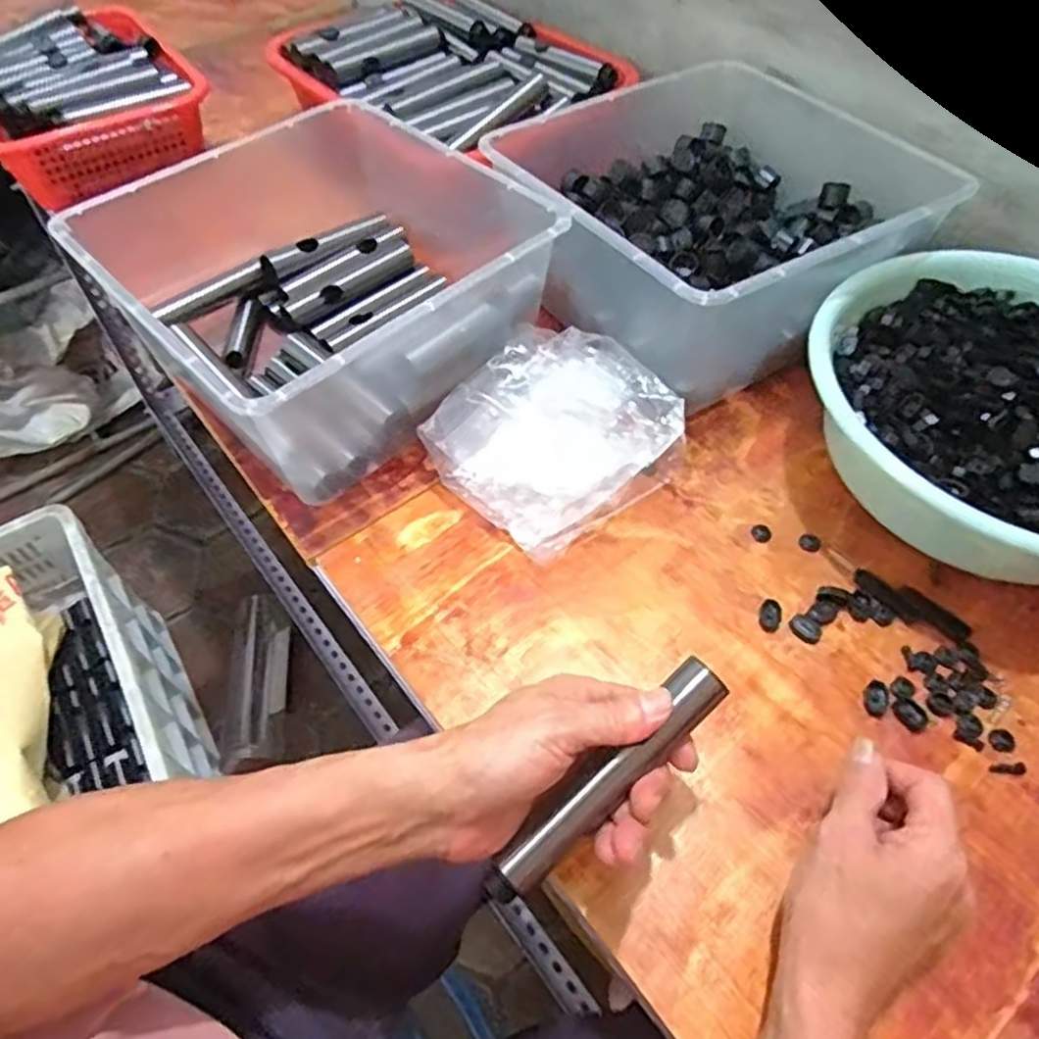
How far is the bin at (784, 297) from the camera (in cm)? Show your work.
Opposite edges: (561, 322), (950, 163)
True span ≈ 38.7 cm
Span in the image = sqrt((950 - 561)^2 + (322 - 163)^2) = 420 px
Focal length ≈ 710 px
Depth = focal length * true span / span in the image = 710 * 38.7 / 420 = 65.4 cm
